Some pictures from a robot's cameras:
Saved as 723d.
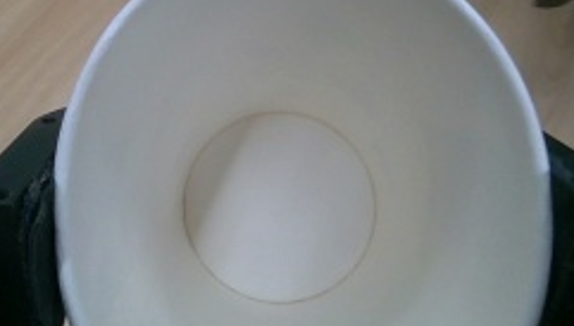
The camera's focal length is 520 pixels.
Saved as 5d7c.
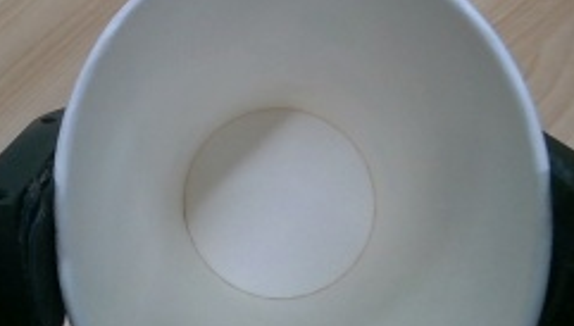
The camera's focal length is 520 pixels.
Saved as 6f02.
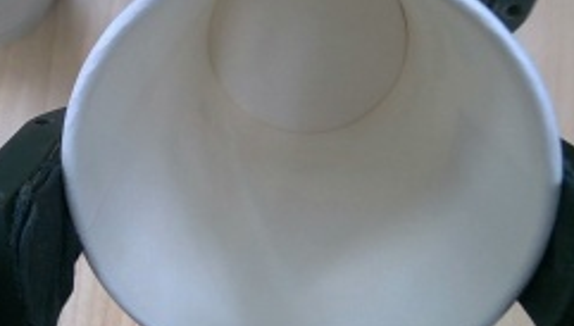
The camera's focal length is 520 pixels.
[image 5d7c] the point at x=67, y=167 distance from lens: 73 mm.
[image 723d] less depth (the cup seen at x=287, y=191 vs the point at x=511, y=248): The point at x=511, y=248.
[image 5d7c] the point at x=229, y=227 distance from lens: 141 mm.
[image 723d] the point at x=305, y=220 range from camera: 132 mm.
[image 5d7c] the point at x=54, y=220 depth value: 74 mm.
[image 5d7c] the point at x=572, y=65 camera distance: 219 mm.
